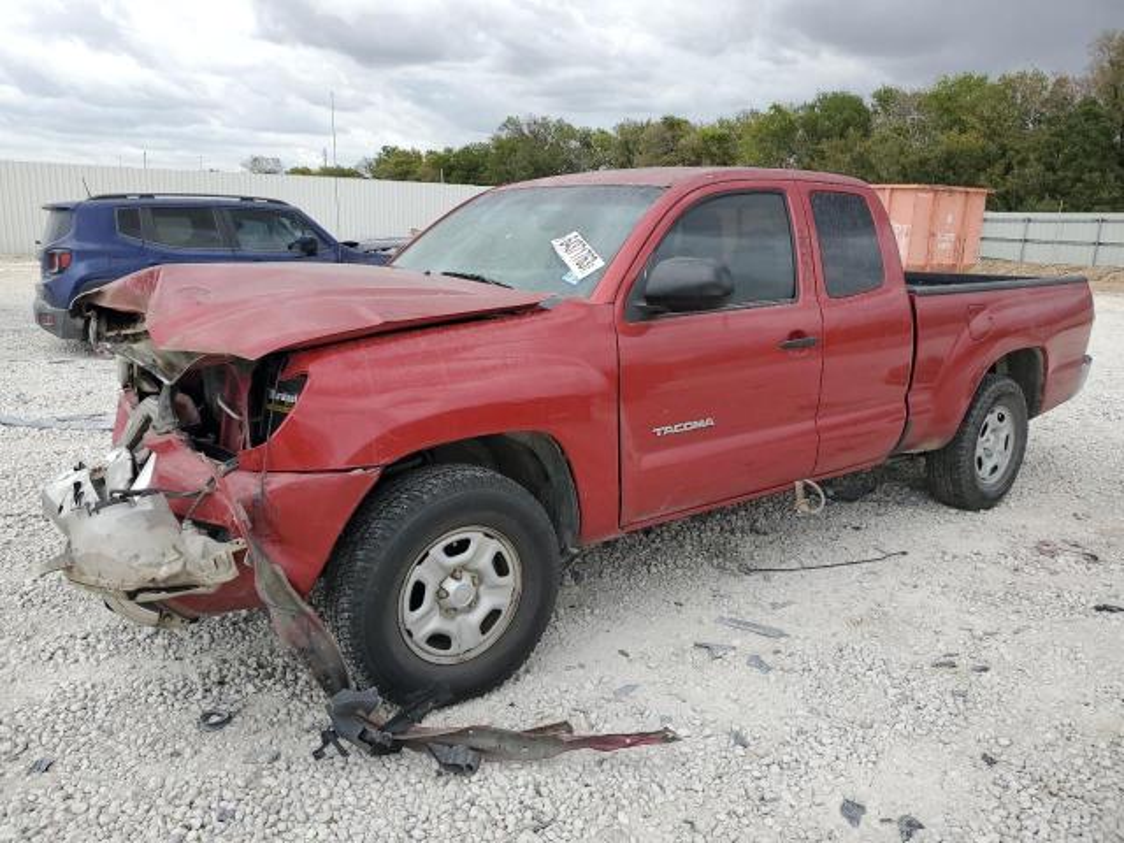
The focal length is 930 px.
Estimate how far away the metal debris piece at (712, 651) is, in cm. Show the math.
Edge pixels: (693, 646), (735, 650)
Real size ≈ 16.7 cm
Apparent size = √((735 − 693)² + (650 − 646)²) = 42 px
Distance from the camera = focal length × real size / apparent size = 930 × 16.7 / 42 = 369.8 cm
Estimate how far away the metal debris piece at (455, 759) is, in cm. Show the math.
Edge pixels: (422, 745), (482, 760)
Real size ≈ 18.9 cm
Apparent size = √((482 − 422)² + (760 − 745)²) = 62 px
Distance from the camera = focal length × real size / apparent size = 930 × 18.9 / 62 = 283.5 cm
